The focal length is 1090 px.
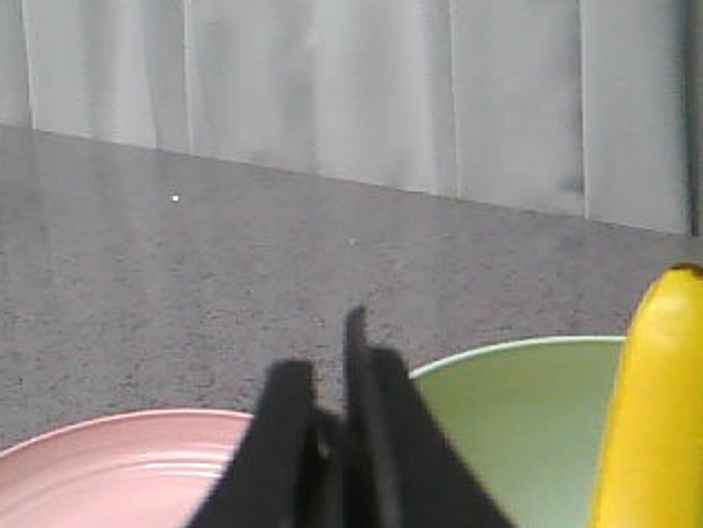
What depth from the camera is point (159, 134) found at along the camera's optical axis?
3.738 feet

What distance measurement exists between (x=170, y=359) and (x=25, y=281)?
19.0 centimetres

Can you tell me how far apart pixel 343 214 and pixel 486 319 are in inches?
9.51

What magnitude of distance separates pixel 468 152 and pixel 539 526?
52.4cm

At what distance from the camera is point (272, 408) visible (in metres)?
0.101

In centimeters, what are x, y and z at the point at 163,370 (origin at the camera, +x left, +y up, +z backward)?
(11.2, -6.3, -66.1)

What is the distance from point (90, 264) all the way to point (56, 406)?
23.1 centimetres

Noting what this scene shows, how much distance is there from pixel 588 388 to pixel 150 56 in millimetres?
765

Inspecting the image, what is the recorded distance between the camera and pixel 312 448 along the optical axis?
0.095 metres

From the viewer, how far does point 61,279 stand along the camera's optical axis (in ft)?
2.635

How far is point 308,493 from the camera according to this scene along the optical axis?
0.302 ft

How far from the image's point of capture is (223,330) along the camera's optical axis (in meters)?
0.710

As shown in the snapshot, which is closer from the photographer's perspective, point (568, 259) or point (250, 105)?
point (568, 259)

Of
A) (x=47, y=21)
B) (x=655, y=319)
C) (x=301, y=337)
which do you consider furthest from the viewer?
(x=47, y=21)

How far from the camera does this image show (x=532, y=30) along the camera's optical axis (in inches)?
33.72

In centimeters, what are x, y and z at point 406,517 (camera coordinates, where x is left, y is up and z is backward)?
(-0.4, -1.9, -8.4)

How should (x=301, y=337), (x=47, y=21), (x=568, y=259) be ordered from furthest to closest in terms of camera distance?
(x=47, y=21), (x=568, y=259), (x=301, y=337)

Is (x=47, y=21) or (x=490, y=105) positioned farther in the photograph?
(x=47, y=21)

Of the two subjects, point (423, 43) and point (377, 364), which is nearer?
point (377, 364)

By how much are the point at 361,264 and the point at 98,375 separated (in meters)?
0.229

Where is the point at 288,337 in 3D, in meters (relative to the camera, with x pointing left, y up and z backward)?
(0.040, -0.046, -0.700)

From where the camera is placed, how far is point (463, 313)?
0.723 meters

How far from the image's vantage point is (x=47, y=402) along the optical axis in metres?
0.629
